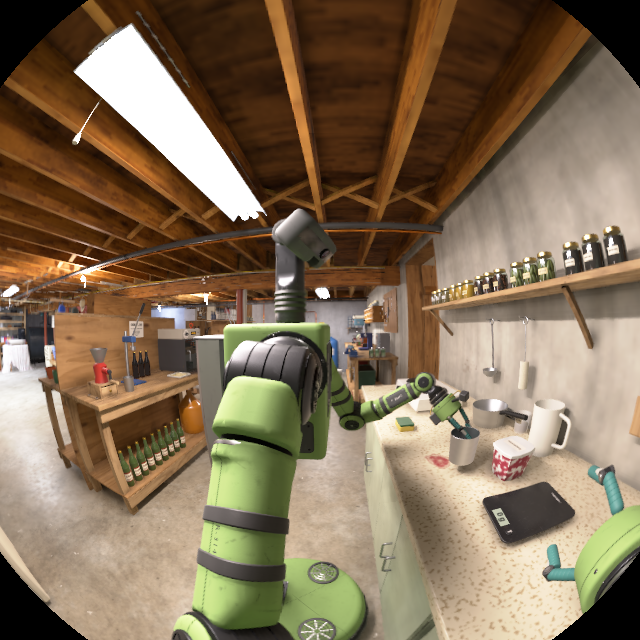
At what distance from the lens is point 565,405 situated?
1.531 feet

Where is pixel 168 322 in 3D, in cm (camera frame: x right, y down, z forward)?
(-176.7, 2.9, 239.3)

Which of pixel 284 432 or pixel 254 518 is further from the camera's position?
pixel 284 432

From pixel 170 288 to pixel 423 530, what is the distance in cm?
385.1

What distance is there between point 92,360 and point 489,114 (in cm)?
292.4

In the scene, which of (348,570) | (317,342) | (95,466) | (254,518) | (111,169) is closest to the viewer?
(254,518)

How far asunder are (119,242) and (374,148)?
2.398m

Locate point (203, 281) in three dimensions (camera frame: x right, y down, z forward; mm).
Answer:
(-1654, -547, 3077)

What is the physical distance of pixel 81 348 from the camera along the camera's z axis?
117.9 centimetres

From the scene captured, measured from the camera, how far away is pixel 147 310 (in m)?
2.052

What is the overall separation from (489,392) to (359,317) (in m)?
4.590

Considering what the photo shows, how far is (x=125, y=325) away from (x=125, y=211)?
1153mm

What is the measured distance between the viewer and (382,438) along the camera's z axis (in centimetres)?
83.1

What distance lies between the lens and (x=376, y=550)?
2.585 ft

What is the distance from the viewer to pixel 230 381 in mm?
224

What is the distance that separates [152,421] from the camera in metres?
1.936

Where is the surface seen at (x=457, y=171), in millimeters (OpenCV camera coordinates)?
(751, -811, 971)

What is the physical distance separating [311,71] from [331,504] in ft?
8.058

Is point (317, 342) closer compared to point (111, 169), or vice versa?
point (317, 342)

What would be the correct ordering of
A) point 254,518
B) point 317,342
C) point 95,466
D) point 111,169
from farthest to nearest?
point 95,466 > point 111,169 > point 317,342 > point 254,518

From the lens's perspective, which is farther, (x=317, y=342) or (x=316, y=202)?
(x=316, y=202)

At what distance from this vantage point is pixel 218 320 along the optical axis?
11.611ft

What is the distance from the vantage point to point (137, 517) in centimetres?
88.4
